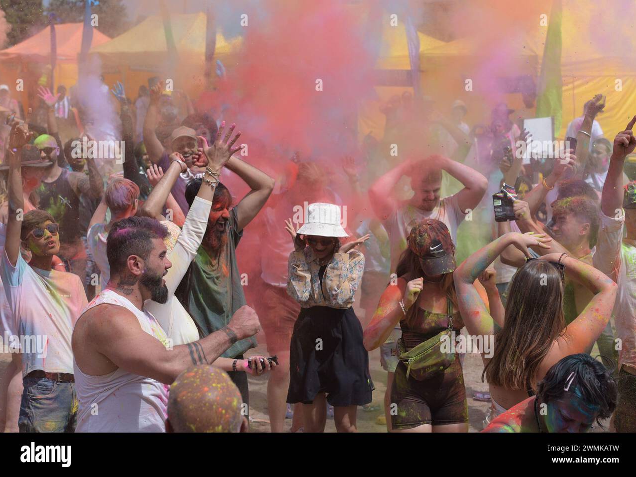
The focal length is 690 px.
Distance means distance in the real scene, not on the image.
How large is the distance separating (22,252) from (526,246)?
294cm

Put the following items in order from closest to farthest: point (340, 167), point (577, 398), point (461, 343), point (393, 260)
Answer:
point (577, 398) → point (461, 343) → point (393, 260) → point (340, 167)

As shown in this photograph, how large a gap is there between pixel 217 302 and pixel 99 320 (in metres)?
1.21

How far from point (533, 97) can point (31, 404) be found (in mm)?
4498

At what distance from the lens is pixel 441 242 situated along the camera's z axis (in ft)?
11.4

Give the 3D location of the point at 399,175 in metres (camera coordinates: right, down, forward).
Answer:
(0.54, -0.42, 4.59)

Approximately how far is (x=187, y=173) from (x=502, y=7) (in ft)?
9.36

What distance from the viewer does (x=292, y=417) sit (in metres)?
4.67

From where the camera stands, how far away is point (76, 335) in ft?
8.35

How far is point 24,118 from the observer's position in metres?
6.27

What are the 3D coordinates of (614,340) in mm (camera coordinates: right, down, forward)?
(1957, 674, 4550)

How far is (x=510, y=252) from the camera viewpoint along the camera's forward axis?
160 inches

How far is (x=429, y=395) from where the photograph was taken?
11.0 feet

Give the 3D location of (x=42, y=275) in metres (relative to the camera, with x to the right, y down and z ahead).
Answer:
(-1.54, 0.21, 3.85)

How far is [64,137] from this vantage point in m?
6.63

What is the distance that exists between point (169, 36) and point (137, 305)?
3791 mm

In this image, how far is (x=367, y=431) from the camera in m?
4.41

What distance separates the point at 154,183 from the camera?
4.00m

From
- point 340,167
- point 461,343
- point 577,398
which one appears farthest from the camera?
point 340,167

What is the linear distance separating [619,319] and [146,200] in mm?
2634

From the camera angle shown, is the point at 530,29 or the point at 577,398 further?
the point at 530,29

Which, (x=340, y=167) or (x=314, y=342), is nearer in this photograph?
(x=314, y=342)
